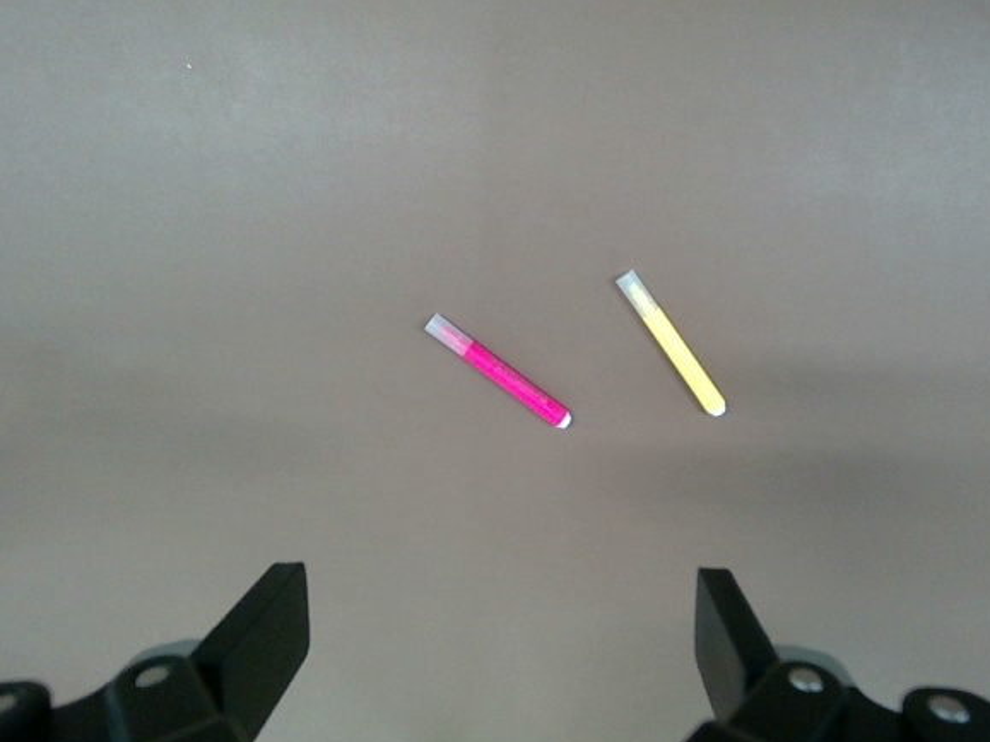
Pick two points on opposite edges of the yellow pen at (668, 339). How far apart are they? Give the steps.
Actual span ~ 13.4 cm
Edges: (624, 274), (721, 415)
Span in pixels = sqrt((721 - 624)**2 + (415 - 274)**2) = 171 px
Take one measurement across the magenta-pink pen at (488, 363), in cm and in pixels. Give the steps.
Actual span ~ 13.3 cm
Edges: (430, 320), (568, 423)
Span in pixels = sqrt((568 - 430)**2 + (423 - 320)**2) = 172 px
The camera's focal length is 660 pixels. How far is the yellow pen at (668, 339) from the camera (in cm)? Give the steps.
Depth = focal length * actual span / span in pixels = 660 * 13.4 / 171 = 51.7 cm
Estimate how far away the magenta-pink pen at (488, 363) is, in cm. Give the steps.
Depth = focal length * actual span / span in pixels = 660 * 13.3 / 172 = 51.0 cm
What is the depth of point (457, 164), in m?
0.484
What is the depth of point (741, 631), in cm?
11.9
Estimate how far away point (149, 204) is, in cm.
49.0
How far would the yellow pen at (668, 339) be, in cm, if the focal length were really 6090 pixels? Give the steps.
Depth = focal length * actual span / span in pixels = 6090 * 13.4 / 171 = 477.2 cm
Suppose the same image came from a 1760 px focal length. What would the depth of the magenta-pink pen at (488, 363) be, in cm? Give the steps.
Depth = focal length * actual span / span in pixels = 1760 * 13.3 / 172 = 136.1 cm
